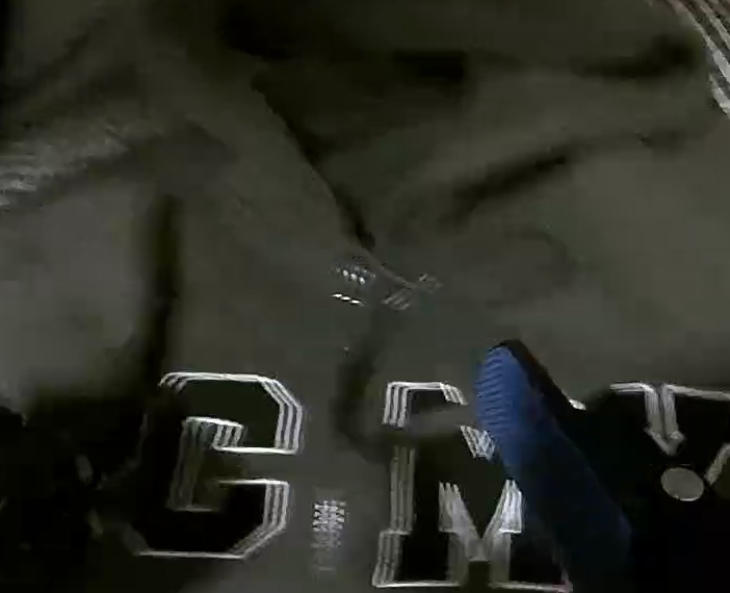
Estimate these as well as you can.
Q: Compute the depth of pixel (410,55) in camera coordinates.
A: 33.0 cm
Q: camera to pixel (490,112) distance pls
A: 31.4 cm
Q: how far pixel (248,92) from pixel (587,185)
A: 17.9 cm
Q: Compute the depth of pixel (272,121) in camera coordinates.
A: 31.3 cm
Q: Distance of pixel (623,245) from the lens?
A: 27.9 cm
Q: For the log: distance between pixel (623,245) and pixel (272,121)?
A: 18.3 cm
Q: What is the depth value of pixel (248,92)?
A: 31.7 cm
